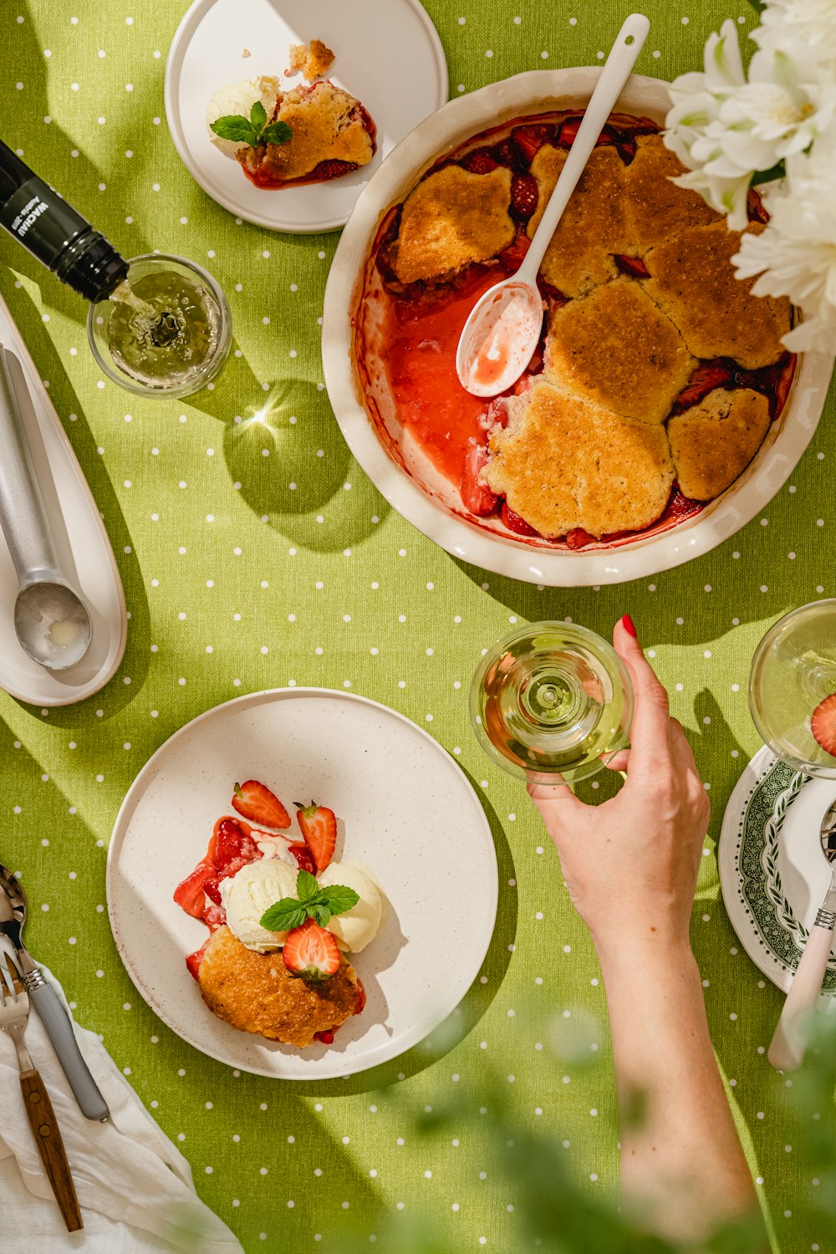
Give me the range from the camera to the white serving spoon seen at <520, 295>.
From where the picture was taken, the white serving spoon seen at <520, 295> is about 71.7 centimeters away.
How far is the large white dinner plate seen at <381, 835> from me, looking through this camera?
In camera coordinates, the large white dinner plate seen at <381, 835> has a depth of 75.5 centimeters.
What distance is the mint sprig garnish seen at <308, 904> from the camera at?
The camera is separated from the mint sprig garnish seen at <308, 904> by 72.8 centimeters.
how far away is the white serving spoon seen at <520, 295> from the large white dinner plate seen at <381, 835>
The straight-line distance between the large white dinner plate seen at <381, 835> and the white serving spoon seen at <520, 295> is 30.7 centimeters.
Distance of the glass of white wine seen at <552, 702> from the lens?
The depth at the glass of white wine seen at <552, 702> is 73.0 centimeters.
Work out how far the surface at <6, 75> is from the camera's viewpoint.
From the lens, the surface at <6, 75> is about 75.4 centimeters away.
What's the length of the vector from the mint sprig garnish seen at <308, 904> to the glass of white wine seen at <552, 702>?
A string stretched from the mint sprig garnish seen at <308, 904> to the glass of white wine seen at <552, 702> would measure 17.2 centimeters.
